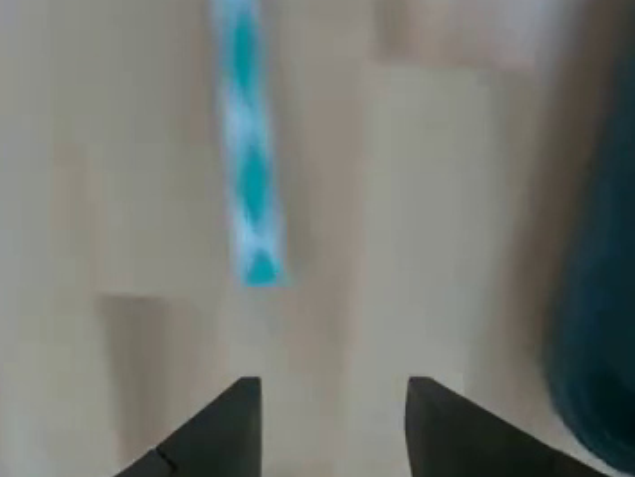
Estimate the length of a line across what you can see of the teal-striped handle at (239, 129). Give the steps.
Actual size ≈ 1.4 cm
Edge pixels: (222, 131), (270, 126)
Size in pixels = √((270 - 222)² + (131 - 126)²) = 48 px
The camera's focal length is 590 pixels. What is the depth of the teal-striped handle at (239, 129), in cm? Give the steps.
Depth = focal length × actual size / size in pixels = 590 × 1.4 / 48 = 17.2 cm
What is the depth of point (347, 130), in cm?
16.9
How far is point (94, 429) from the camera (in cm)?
22.9
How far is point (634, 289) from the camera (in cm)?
18.1
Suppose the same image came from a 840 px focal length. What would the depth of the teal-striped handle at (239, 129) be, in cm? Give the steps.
Depth = focal length × actual size / size in pixels = 840 × 1.4 / 48 = 24.5 cm
